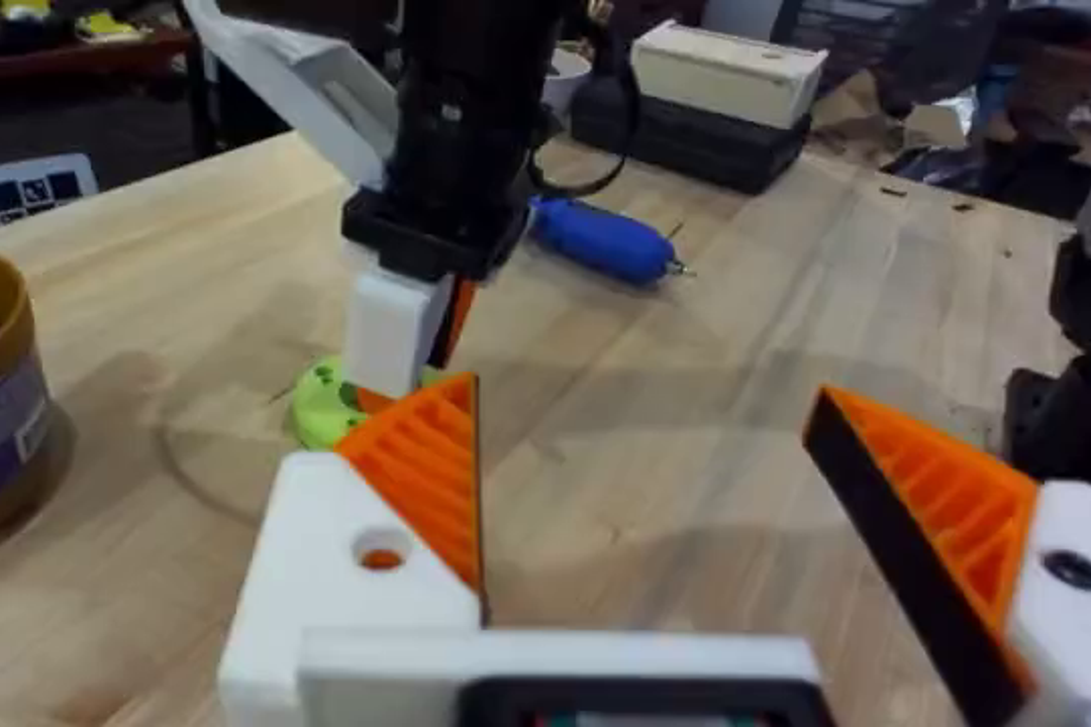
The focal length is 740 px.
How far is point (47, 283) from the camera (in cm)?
52.4
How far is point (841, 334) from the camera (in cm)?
55.4
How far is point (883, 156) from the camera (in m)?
1.06
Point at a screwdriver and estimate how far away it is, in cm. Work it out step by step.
Pixel: (601, 241)
Edge pixels: (594, 270), (614, 214)
Apparent size = sqrt((614 - 594)**2 + (270 - 214)**2) = 59 px
Actual size ~ 4.6 cm
Distance = focal length * actual size / apparent size = 740 * 4.6 / 59 = 57.7 cm
